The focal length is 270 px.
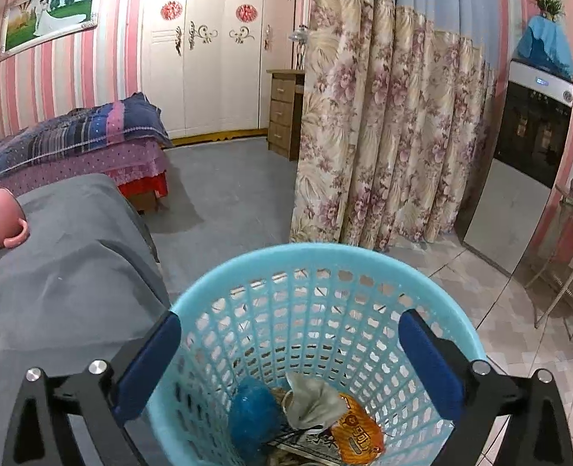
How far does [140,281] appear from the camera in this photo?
26.0cm

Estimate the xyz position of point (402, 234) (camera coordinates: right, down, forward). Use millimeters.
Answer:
(498, 6, 1065)

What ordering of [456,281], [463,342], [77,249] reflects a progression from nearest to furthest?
[463,342]
[77,249]
[456,281]

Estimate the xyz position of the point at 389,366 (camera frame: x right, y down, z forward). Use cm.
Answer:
(11.9, 15.5, 26.5)

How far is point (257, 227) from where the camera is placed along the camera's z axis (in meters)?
1.241

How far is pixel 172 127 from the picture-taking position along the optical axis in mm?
2263

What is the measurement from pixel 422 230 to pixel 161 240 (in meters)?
1.155

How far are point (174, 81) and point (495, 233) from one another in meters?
2.706

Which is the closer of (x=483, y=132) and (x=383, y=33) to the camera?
(x=383, y=33)

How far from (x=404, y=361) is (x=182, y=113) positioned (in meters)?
2.625

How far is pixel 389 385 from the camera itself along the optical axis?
0.262 m

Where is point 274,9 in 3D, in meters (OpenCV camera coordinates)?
(-0.128, -2.335, 2.056)

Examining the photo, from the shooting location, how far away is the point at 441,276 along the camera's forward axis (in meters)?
0.989

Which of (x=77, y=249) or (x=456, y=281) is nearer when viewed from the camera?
(x=77, y=249)

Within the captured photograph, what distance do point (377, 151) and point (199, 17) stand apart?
2313 millimetres

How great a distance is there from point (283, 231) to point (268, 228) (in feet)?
0.238

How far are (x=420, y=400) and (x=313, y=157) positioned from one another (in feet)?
2.154

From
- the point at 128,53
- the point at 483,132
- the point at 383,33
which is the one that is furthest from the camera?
the point at 128,53

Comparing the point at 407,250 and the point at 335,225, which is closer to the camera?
the point at 335,225

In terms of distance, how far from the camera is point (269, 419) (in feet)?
0.818

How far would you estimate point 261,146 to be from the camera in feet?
7.882

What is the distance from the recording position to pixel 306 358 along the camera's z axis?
0.333 metres

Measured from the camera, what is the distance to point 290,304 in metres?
0.285
